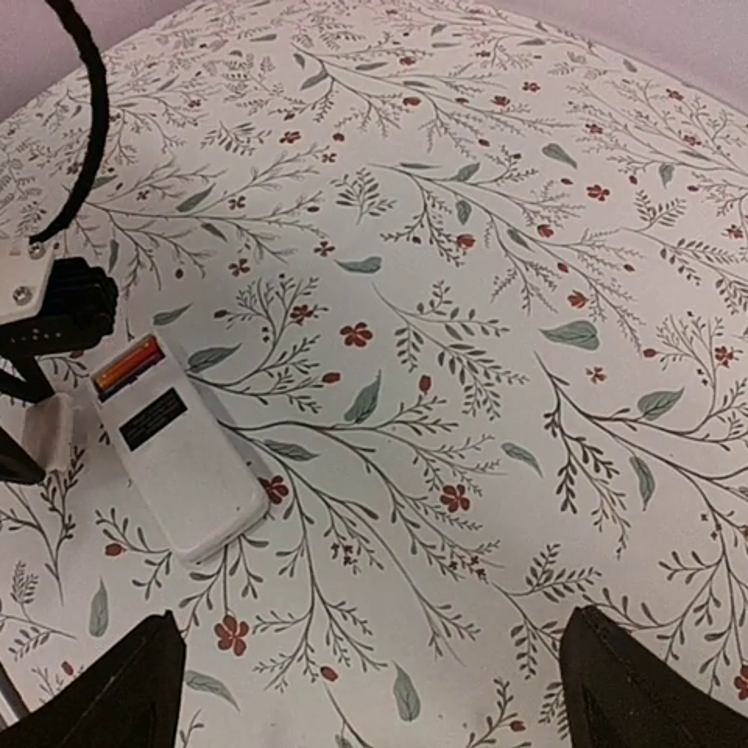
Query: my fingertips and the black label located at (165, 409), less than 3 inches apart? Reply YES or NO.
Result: NO
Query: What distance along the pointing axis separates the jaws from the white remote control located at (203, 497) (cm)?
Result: 12.8
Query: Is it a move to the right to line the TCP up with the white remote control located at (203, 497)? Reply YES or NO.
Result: NO
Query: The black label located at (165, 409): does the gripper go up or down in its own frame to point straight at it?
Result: down
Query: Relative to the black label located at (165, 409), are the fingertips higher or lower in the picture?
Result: lower
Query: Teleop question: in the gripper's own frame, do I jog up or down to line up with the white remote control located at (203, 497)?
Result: down
